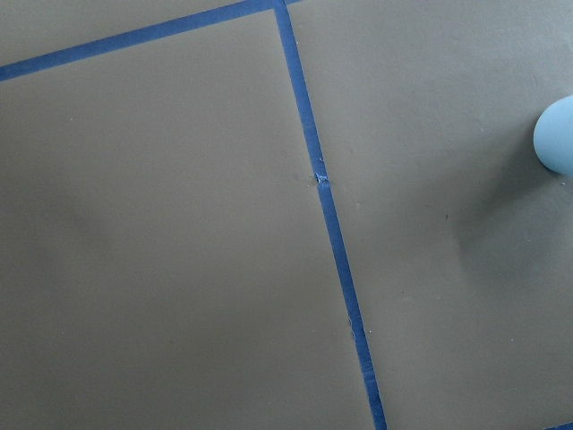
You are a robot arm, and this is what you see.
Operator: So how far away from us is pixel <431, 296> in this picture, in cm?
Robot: 33.8 centimetres
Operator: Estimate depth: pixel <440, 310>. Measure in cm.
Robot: 34.0 centimetres
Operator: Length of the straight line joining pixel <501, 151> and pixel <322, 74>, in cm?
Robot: 15.1 centimetres
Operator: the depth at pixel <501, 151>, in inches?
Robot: 12.7 inches
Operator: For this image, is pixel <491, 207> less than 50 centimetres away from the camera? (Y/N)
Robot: Y
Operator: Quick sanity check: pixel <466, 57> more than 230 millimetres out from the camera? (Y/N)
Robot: Y
